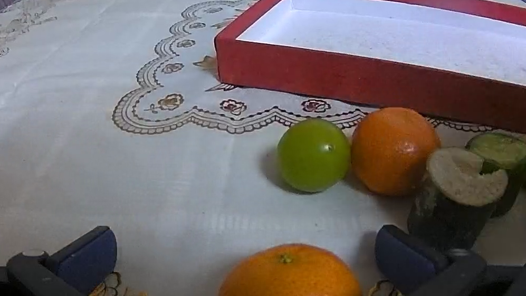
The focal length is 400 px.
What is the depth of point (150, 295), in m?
0.138
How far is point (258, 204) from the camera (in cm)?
17.8
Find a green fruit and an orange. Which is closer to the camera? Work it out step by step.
Green fruit: pixel (314, 153), depth ≈ 16.8 cm
Orange: pixel (288, 291), depth ≈ 9.9 cm
Compare the depths: 9.9 < 16.8
Answer: orange
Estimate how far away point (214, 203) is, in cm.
18.0
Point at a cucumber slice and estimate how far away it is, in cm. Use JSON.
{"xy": [501, 150], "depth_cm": 15.0}
